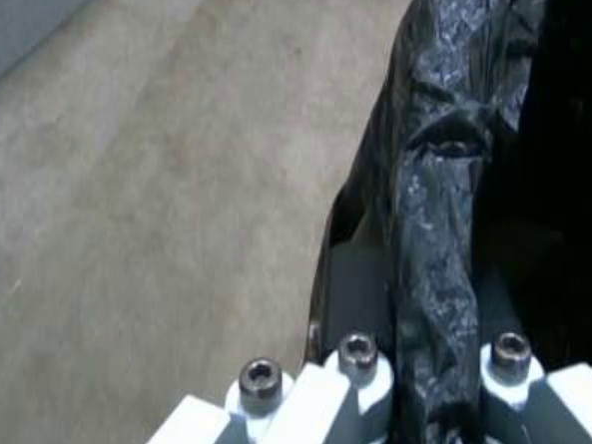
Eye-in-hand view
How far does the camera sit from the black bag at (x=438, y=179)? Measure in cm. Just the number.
9.5
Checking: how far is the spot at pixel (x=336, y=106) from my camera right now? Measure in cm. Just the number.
79.6
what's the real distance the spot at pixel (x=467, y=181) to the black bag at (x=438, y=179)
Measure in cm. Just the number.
0.6
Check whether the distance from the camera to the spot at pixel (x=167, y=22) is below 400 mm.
No
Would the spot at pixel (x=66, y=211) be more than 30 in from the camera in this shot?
No
